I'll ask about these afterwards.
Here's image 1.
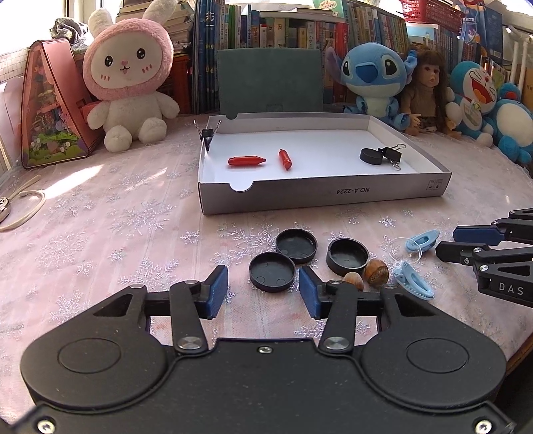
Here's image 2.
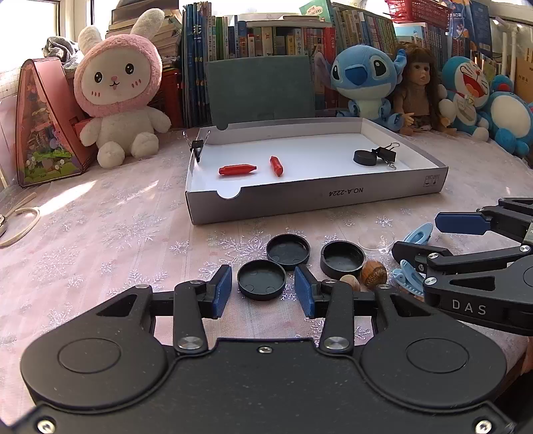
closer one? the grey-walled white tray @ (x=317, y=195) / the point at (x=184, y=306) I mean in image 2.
point at (x=184, y=306)
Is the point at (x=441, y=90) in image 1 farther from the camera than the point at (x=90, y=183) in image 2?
Yes.
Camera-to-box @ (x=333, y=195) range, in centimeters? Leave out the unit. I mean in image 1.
24
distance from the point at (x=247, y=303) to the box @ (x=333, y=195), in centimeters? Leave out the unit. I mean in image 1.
13
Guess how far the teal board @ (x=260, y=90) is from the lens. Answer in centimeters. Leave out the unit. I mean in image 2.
45
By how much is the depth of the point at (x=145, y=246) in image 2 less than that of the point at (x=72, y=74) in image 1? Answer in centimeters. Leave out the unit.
11
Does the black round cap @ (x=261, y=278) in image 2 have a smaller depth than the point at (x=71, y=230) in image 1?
Yes.
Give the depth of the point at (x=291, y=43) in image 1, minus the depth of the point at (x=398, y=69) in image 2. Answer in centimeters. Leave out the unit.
9
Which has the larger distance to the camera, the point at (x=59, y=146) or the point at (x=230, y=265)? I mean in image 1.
point at (x=59, y=146)
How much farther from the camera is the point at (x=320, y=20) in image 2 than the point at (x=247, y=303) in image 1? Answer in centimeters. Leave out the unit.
34
